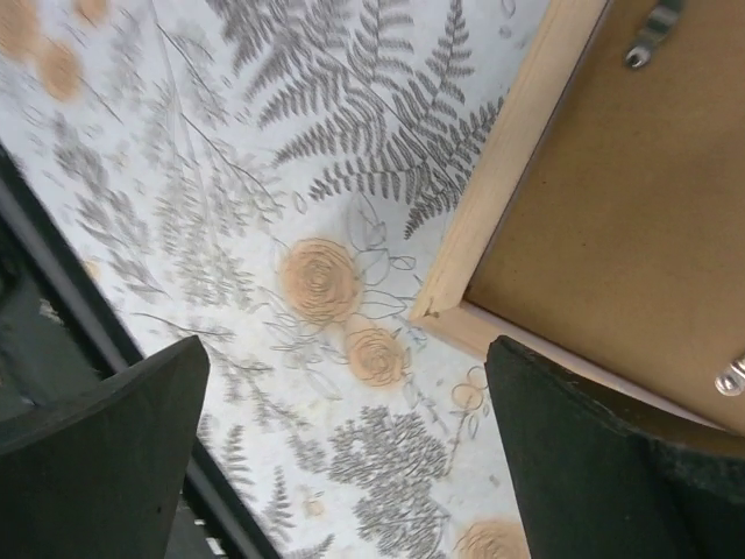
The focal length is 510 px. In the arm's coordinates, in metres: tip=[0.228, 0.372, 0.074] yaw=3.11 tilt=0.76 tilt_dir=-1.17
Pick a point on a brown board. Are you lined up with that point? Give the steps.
Brown board: pixel (660, 262)
Going straight down, the gripper lands at: (408, 298)
Error right in the image ≈ 0.089 m
Error up in the image ≈ 0.020 m
Image right, in the arm's axes = (cos(yaw), sin(yaw)) = (cos(3.11), sin(3.11)) = (-1.000, 0.032)
Image up, in the arm's axes = (-sin(yaw), cos(yaw)) = (-0.032, -1.000)
Move = error right × image right + error up × image up = 0.089 × (-1.000, 0.032) + 0.020 × (-0.032, -1.000) = (-0.090, -0.017) m
Goal = tip + move = (0.228, 0.372) + (-0.090, -0.017) = (0.138, 0.355) m
Distance to move = √((-0.090)² + (-0.017)²) = 0.092 m
Lined up (within 0.02 m)? 0.092 ≥ 0.02, so no
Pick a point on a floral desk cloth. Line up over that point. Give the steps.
Floral desk cloth: pixel (242, 136)
Going straight down, the gripper lands at: (408, 298)
Error right in the image ≈ -0.076 m
Error up in the image ≈ 0.069 m
Image right, in the arm's axes = (cos(yaw), sin(yaw)) = (cos(3.11), sin(3.11)) = (-1.000, 0.032)
Image up, in the arm's axes = (-sin(yaw), cos(yaw)) = (-0.032, -1.000)
Move = error right × image right + error up × image up = -0.076 × (-1.000, 0.032) + 0.069 × (-0.032, -1.000) = (0.074, -0.071) m
Goal = tip + move = (0.228, 0.372) + (0.074, -0.071) = (0.302, 0.301) m
Distance to move = √(0.074² + (-0.071)²) = 0.103 m
Lined up before moving (within 0.02 m)? 0.103 ≥ 0.02, so no
